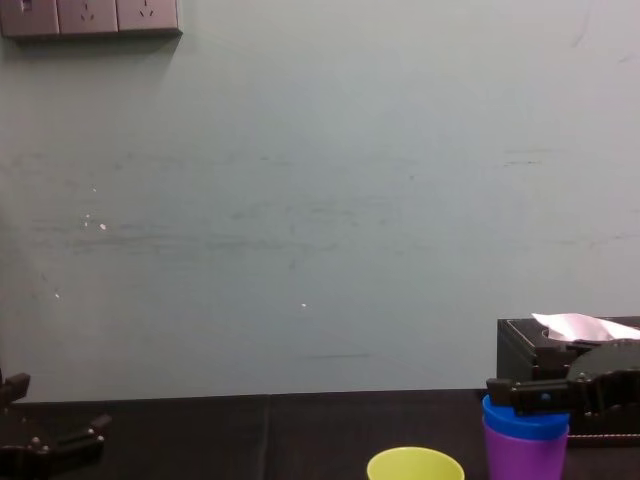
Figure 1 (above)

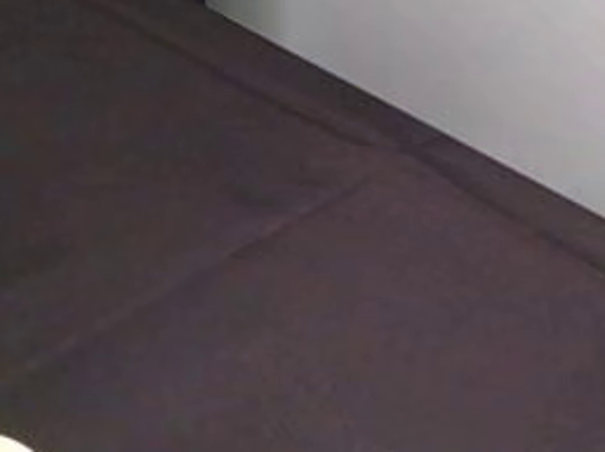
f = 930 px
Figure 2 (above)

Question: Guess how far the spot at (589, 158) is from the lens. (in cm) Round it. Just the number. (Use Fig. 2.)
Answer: 76

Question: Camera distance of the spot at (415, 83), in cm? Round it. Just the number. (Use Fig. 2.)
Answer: 90

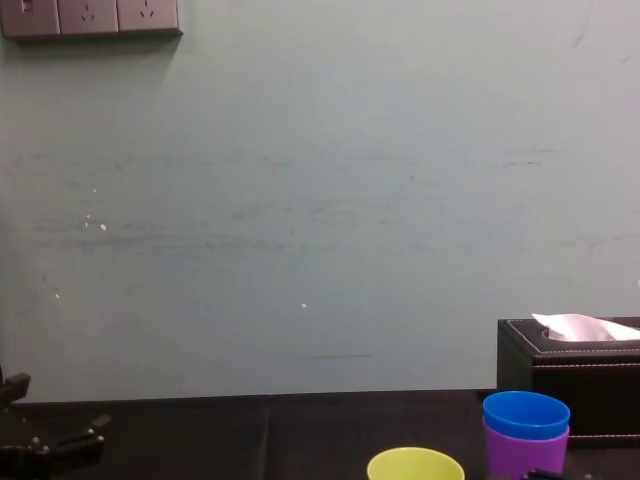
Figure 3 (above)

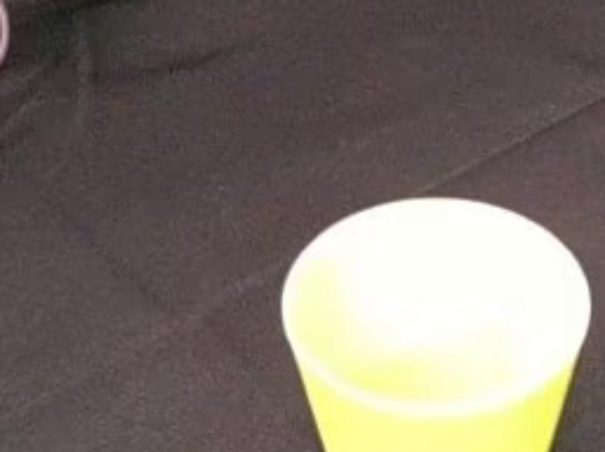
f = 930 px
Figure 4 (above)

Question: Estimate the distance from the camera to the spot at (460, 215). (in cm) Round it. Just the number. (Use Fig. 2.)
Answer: 45

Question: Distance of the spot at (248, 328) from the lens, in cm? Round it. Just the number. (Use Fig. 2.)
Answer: 39

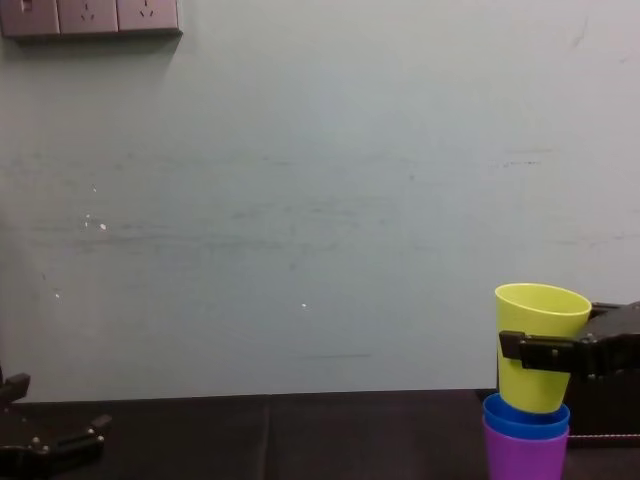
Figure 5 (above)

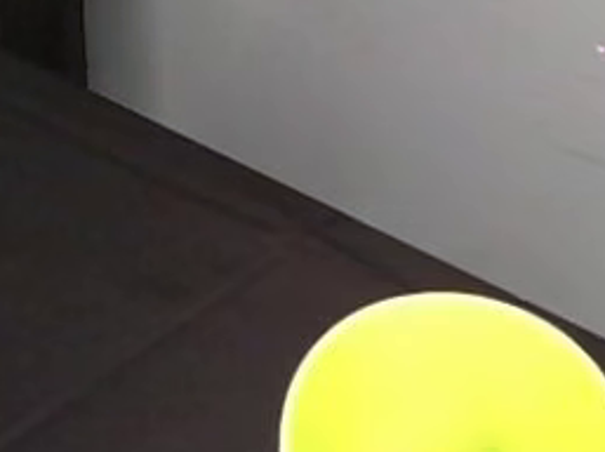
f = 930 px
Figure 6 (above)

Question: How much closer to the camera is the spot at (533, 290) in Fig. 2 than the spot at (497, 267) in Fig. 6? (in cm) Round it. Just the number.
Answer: 42

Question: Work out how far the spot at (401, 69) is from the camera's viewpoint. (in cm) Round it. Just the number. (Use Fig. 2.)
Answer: 91

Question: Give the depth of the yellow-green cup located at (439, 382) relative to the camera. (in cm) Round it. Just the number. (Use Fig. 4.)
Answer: 24

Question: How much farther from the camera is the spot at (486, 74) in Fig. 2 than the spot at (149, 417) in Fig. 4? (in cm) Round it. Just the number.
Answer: 54

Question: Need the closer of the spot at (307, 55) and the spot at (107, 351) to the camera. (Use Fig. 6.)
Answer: spot at (107, 351)

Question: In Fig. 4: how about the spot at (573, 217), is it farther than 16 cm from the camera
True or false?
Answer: true

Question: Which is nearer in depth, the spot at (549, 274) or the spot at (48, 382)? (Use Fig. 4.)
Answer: spot at (549, 274)

